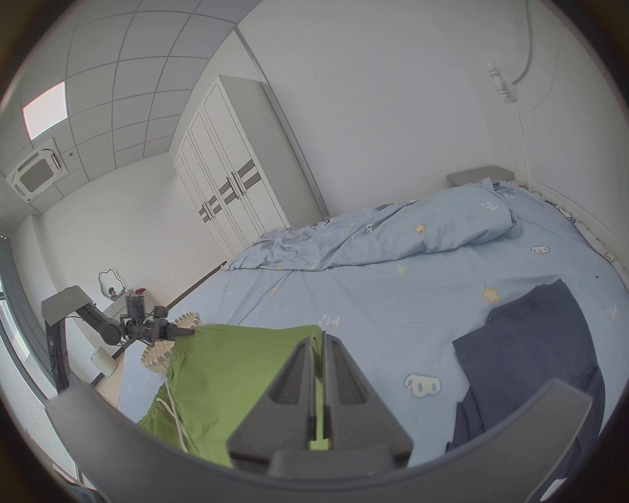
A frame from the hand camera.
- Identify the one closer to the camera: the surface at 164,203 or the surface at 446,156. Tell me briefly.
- The surface at 446,156, it seems.
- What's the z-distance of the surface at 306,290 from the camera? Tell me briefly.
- It's about 517mm away.
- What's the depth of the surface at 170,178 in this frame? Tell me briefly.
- About 2460mm from the camera.
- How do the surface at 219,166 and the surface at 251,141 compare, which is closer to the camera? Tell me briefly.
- It's the surface at 251,141.
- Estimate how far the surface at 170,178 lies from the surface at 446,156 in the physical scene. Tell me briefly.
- That's roughly 4032mm.
